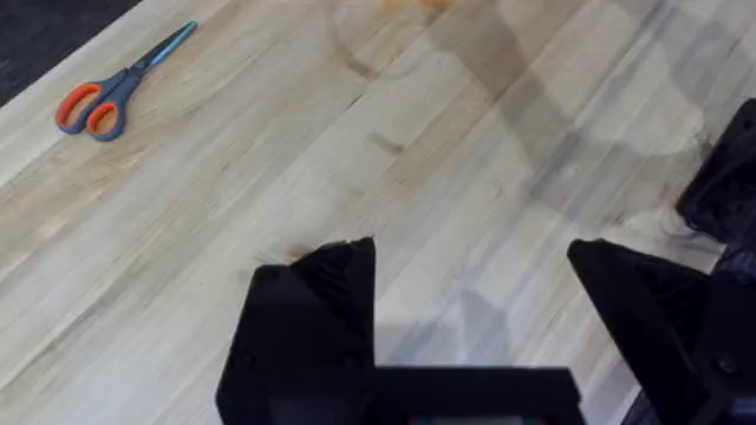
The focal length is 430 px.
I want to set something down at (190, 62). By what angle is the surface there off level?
Roughly 0 degrees.
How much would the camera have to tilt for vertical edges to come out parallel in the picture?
Roughly 72 degrees.
